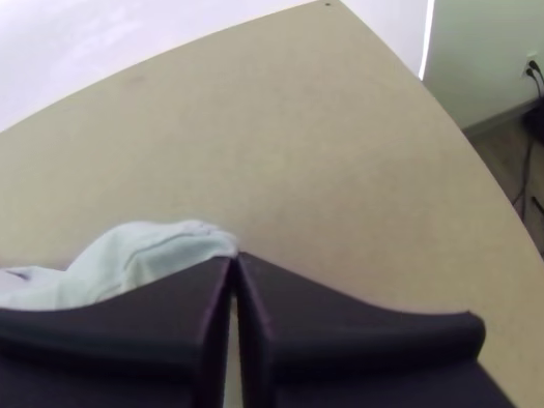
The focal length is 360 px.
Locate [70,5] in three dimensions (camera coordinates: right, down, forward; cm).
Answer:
(-31.5, -31.1, 43.3)

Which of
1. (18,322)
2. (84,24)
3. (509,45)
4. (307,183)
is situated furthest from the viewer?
(509,45)

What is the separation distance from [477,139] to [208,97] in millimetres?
1272

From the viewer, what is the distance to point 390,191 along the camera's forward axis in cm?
29.9

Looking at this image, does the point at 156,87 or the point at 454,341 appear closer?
the point at 454,341

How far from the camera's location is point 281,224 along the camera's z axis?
30.1 centimetres

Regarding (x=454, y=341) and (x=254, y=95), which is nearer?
(x=454, y=341)

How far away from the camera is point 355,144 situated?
0.327 m

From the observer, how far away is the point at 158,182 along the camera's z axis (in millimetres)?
342

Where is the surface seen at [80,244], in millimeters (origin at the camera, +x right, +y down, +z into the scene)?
(-192, 45, 321)

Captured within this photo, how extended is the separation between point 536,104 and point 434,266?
148.1 centimetres

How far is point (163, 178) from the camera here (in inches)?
13.54

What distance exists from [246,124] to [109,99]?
0.674ft

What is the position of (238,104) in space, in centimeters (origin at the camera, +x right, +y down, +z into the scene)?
(-3.5, -10.9, 37.6)

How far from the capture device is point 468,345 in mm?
42

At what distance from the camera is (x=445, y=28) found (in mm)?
725

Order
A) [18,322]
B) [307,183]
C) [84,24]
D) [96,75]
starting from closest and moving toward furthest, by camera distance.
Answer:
1. [18,322]
2. [307,183]
3. [84,24]
4. [96,75]

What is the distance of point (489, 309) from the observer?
236mm

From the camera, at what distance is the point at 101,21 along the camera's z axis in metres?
0.479

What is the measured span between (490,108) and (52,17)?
1344mm

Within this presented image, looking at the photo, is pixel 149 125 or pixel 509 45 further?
pixel 509 45

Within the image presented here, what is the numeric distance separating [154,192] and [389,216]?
0.220 meters

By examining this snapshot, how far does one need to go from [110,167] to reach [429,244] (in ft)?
1.080
